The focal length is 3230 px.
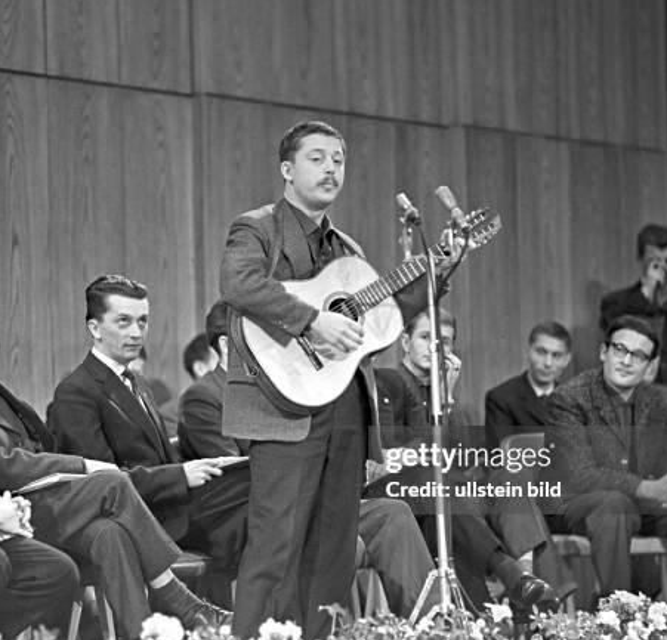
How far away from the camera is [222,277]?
821cm

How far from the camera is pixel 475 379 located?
14.2m

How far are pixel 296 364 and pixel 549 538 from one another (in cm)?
221

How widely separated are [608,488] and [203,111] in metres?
3.42

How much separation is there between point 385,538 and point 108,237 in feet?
10.6

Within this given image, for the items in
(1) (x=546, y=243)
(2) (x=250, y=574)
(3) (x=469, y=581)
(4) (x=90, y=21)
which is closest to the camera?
(2) (x=250, y=574)

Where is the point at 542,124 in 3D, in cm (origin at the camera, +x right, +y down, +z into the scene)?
(98, -92, 1525)

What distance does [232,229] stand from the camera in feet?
27.4

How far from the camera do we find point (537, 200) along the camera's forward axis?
1515 centimetres

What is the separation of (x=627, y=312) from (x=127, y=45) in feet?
9.02

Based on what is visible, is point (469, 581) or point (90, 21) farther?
point (90, 21)

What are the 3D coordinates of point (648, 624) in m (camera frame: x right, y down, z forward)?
(0.88, 0.85, 9.03)

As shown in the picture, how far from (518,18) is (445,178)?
97cm

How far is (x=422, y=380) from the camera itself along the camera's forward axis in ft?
34.3

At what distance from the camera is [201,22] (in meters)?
13.0

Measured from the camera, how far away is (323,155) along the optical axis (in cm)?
839

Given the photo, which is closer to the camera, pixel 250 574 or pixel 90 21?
pixel 250 574

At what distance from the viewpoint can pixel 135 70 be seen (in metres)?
12.7

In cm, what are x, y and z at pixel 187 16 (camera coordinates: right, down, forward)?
(-59, -122, 1300)

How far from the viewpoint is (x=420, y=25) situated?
14.4 meters

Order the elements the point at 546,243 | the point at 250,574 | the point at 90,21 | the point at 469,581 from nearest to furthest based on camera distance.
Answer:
the point at 250,574 < the point at 469,581 < the point at 90,21 < the point at 546,243

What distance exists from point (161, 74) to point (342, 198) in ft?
4.25

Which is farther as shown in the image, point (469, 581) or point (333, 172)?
point (469, 581)
